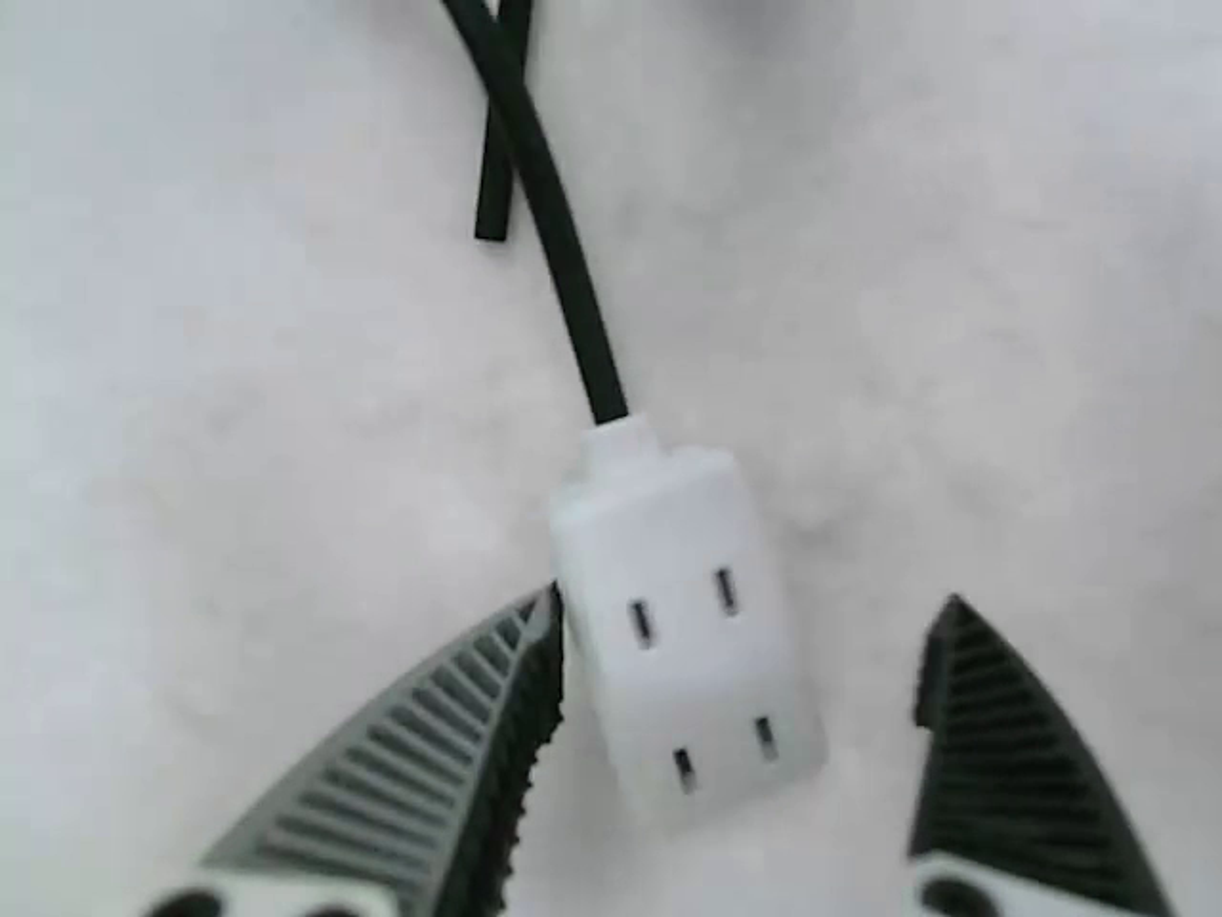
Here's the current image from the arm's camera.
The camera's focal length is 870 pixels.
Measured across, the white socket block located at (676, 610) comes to 3.0 centimetres.
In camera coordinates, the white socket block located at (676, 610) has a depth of 12.3 centimetres.
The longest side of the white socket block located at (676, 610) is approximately 5.7 centimetres.
